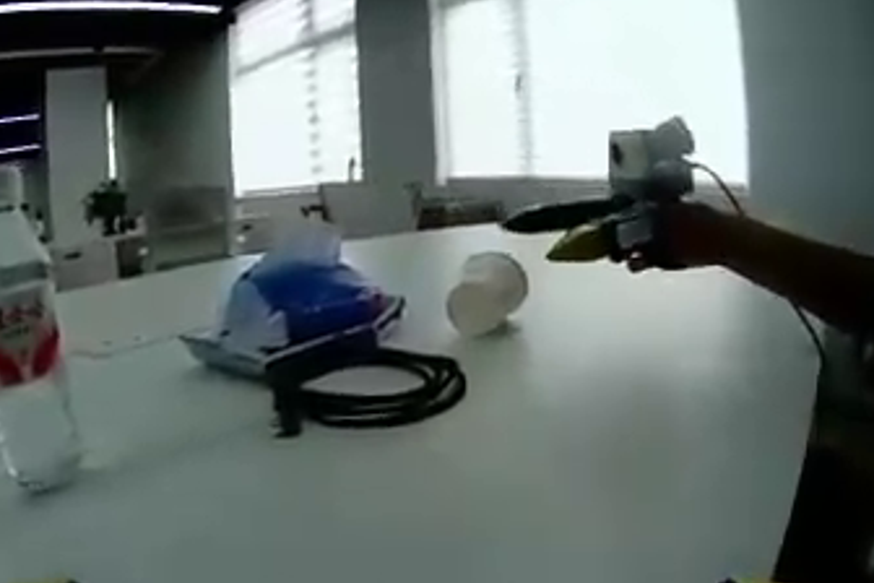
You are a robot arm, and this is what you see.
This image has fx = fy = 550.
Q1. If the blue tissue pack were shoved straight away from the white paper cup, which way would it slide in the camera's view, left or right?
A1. Left

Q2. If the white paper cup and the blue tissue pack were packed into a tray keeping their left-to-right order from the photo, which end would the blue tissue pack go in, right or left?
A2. Left

